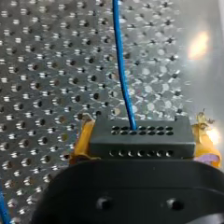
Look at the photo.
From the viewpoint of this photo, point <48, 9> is 12.3 in away.
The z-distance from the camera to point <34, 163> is 12.1 in.
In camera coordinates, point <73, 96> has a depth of 12.2 in.
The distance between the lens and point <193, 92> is 12.1 in.
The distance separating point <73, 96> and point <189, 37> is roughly 5.7 in.
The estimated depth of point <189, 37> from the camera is 12.2 in.
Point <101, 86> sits 12.3 in from the camera.
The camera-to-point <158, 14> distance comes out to 12.3 in.
